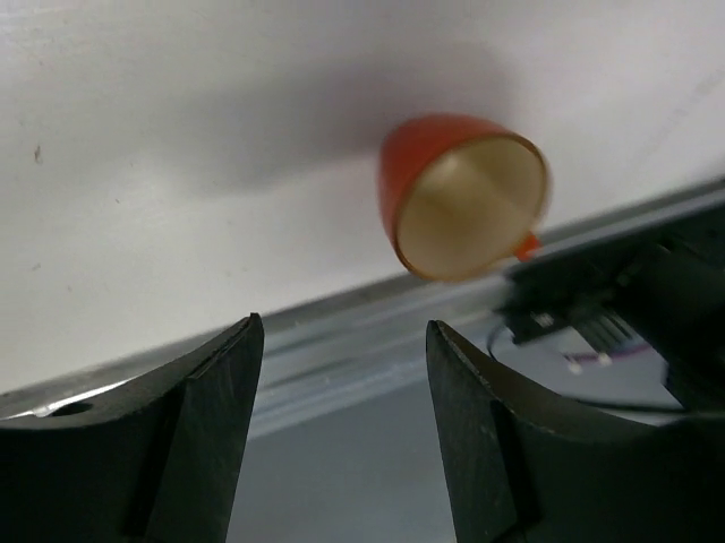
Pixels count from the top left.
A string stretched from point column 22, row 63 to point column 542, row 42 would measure 0.195 m.
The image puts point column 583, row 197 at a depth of 0.259 m.
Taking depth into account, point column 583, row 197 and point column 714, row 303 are 0.095 m apart.
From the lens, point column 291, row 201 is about 0.201 m away.
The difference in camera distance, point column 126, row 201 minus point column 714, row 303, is -0.074 m.
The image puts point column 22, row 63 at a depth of 0.139 m.
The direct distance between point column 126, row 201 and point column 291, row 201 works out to 0.068 m.
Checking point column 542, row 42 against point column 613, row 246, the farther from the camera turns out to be point column 613, row 246.
